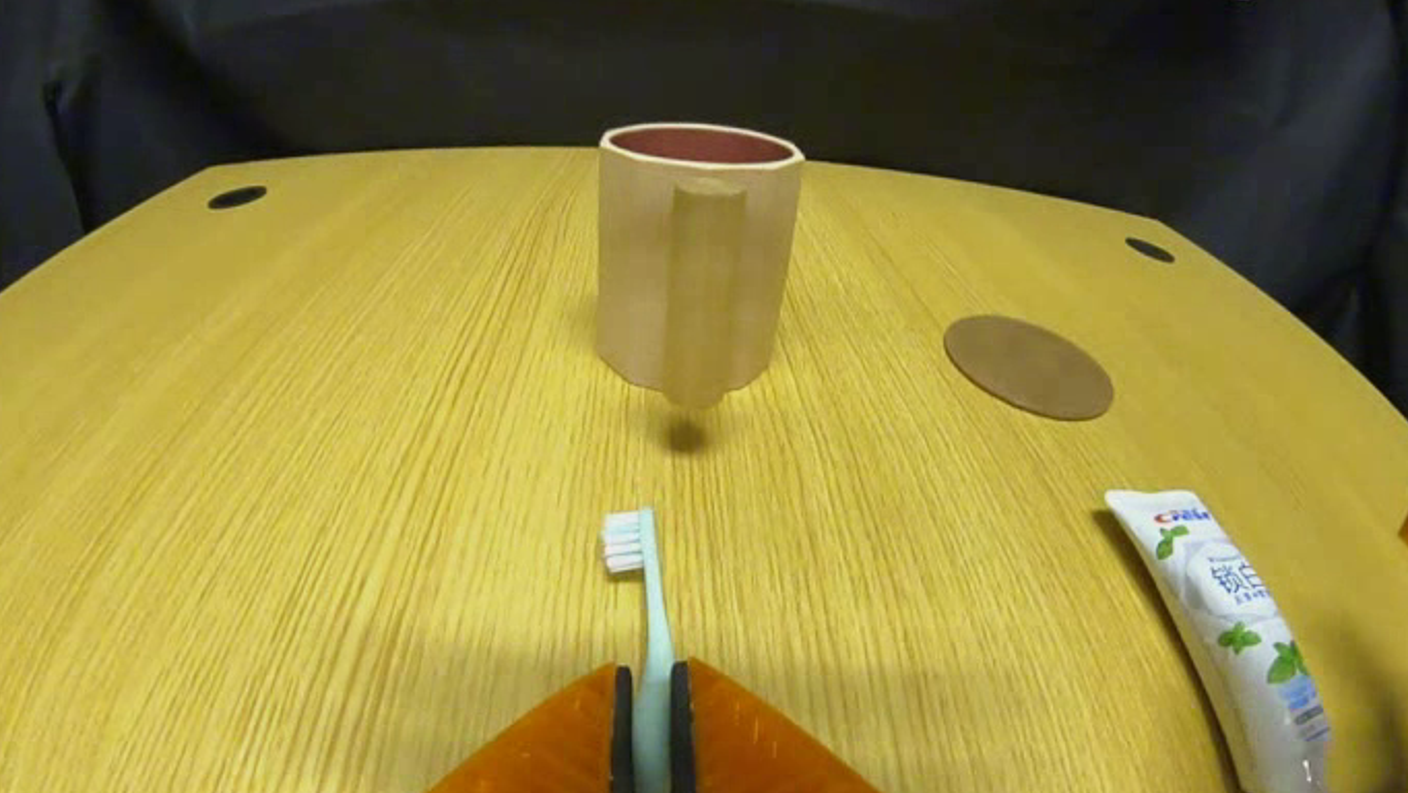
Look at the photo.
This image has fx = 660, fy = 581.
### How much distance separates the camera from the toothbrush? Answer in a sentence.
It's 7 inches away.

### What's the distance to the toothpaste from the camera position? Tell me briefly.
Roughly 6 inches.

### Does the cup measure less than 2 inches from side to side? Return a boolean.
False

